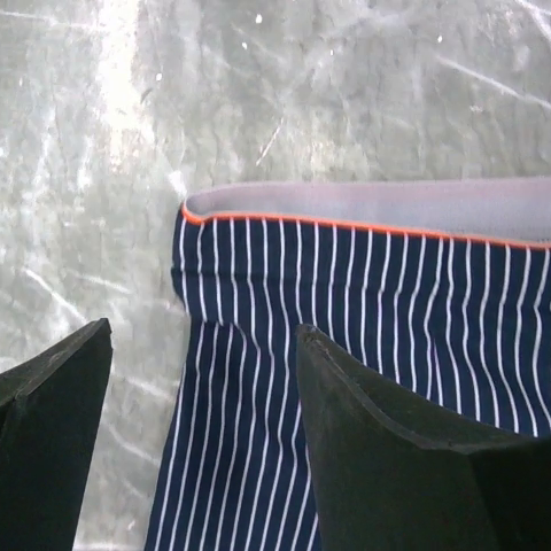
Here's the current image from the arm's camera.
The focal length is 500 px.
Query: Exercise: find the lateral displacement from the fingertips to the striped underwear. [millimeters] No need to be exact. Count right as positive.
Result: +115
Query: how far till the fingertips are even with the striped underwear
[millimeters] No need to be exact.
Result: 37
